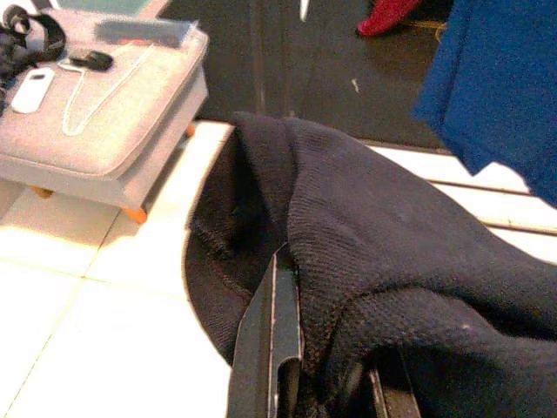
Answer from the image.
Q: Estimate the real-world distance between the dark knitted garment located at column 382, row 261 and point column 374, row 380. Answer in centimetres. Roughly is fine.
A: Best guess: 2cm.
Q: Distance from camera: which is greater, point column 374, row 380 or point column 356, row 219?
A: Looks like point column 356, row 219.
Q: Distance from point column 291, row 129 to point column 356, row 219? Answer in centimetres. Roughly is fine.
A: It's about 5cm.
